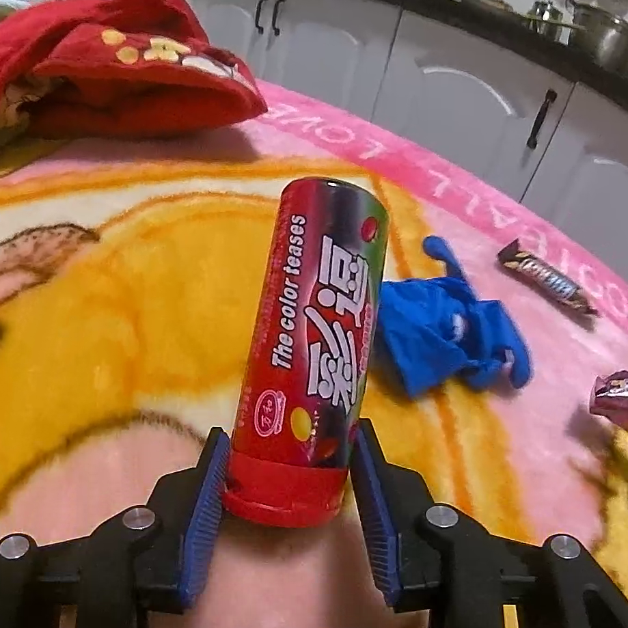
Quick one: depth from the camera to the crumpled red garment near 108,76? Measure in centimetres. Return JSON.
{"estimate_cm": 21.0}

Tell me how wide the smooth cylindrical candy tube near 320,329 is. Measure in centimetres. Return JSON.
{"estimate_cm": 3.1}

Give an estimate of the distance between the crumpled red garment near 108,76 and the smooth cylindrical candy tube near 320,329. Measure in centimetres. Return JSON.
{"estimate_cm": 22.8}

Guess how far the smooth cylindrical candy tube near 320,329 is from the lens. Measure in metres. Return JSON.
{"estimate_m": 0.102}

